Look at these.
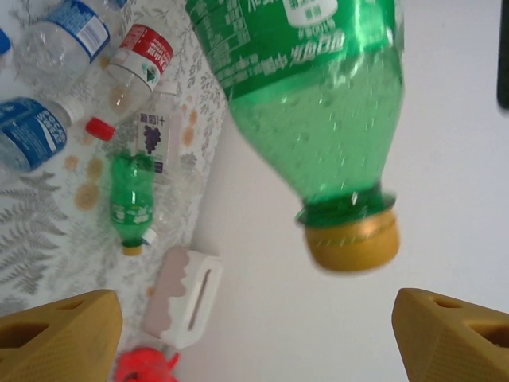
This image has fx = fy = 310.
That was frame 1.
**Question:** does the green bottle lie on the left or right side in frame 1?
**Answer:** left

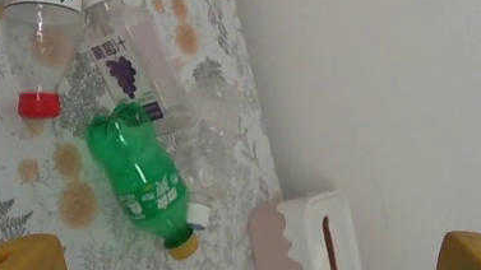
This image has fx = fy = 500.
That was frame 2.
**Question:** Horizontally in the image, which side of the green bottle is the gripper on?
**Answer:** right

